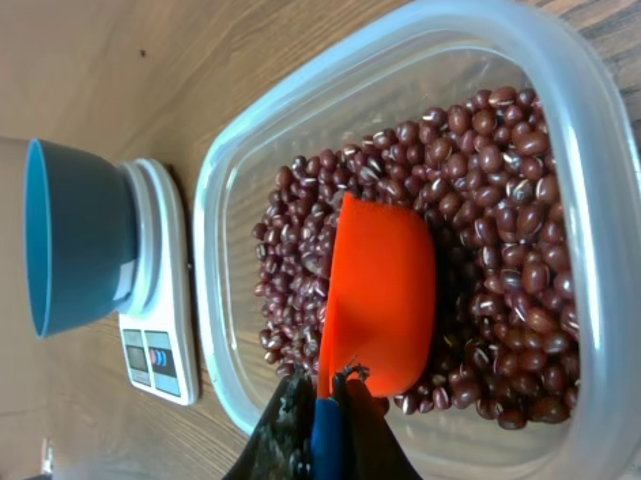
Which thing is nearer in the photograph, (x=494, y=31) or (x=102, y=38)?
(x=494, y=31)

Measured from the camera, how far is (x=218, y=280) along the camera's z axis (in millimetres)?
187

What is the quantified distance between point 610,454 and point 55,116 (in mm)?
1038

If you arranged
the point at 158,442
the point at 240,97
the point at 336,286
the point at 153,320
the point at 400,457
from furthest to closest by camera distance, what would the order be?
the point at 158,442 → the point at 153,320 → the point at 240,97 → the point at 336,286 → the point at 400,457

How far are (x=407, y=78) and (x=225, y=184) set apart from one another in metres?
0.09

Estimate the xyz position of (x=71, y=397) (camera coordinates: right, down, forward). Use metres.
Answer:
(-0.457, 0.290, 0.825)

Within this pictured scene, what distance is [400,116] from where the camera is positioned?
14.4 centimetres

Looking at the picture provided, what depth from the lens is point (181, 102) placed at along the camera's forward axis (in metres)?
0.40

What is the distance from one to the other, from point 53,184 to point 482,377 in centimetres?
31.7

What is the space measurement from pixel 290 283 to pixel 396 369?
0.07m

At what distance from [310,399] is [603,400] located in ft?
0.16

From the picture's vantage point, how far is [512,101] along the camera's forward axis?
0.383ft

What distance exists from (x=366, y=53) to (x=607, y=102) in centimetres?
5.9

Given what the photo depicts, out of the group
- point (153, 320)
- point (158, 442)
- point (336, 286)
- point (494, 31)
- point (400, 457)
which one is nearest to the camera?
point (400, 457)

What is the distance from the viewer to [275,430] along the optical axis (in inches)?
2.69

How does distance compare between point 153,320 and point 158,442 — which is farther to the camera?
point 158,442

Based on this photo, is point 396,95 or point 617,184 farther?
point 396,95

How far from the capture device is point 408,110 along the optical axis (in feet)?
0.46

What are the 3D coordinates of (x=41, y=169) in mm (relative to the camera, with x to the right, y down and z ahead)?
(-259, -66, 417)

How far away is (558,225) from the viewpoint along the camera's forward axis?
0.11m

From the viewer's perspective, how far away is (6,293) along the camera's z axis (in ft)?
3.32

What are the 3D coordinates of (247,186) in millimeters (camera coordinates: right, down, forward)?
(-30, -22, 186)

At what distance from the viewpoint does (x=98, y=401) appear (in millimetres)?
654
